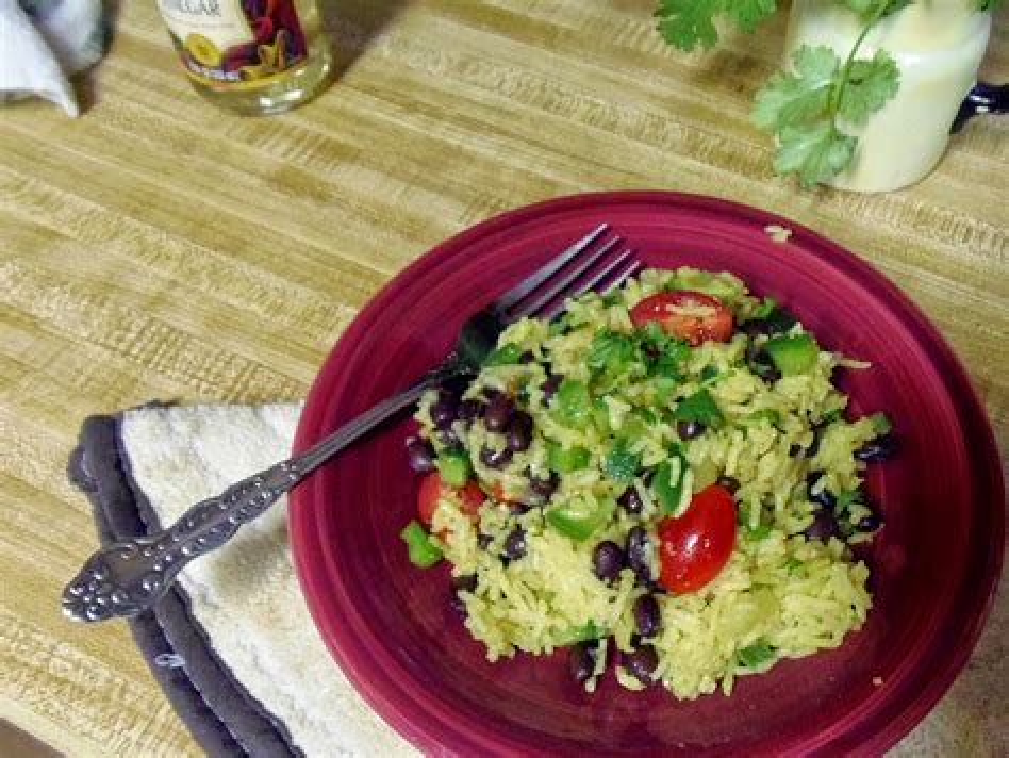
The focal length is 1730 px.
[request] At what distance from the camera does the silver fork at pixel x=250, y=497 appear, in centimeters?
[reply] 47.9
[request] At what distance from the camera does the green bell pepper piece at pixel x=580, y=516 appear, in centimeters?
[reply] 46.3
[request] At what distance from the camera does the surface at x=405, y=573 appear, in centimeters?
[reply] 47.6
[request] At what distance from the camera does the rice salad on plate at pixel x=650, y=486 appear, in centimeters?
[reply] 46.4
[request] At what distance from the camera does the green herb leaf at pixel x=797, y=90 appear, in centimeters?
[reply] 56.8
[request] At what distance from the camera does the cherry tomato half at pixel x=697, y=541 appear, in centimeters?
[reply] 45.6
